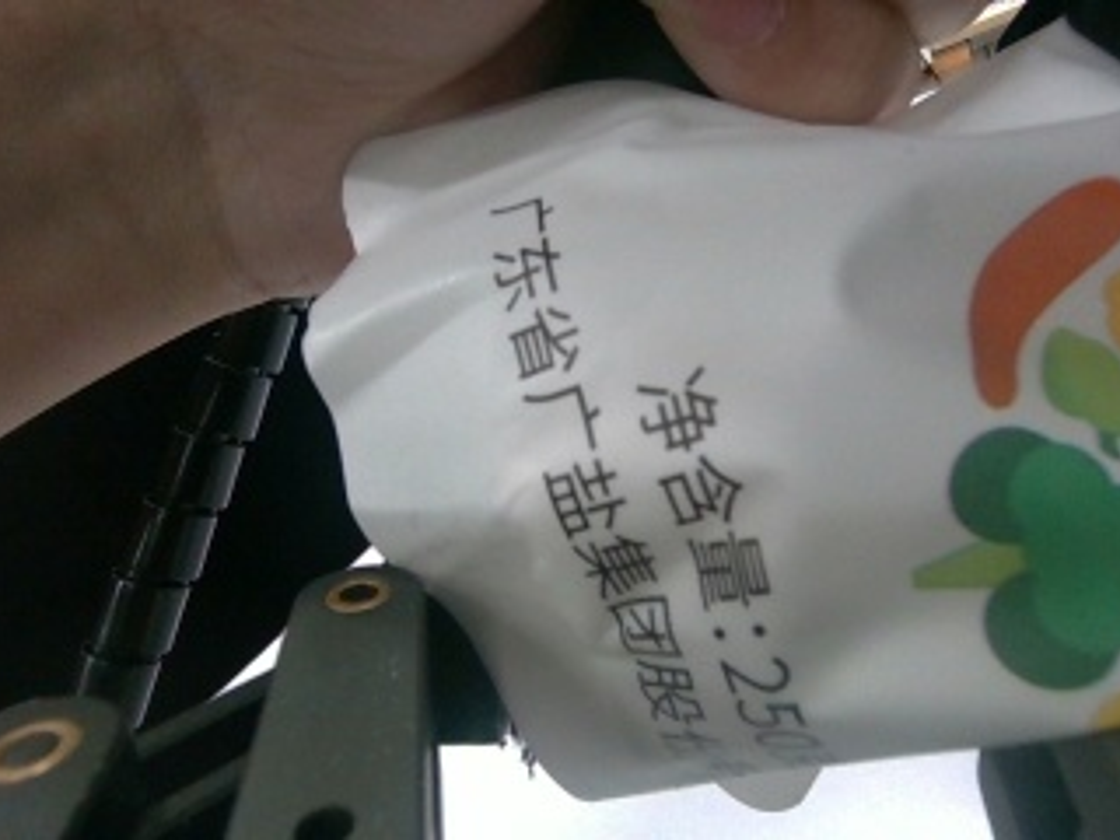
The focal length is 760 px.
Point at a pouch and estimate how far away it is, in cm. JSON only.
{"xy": [778, 474], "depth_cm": 6.2}
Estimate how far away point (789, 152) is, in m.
0.07
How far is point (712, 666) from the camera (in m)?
0.07
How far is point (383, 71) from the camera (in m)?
0.09
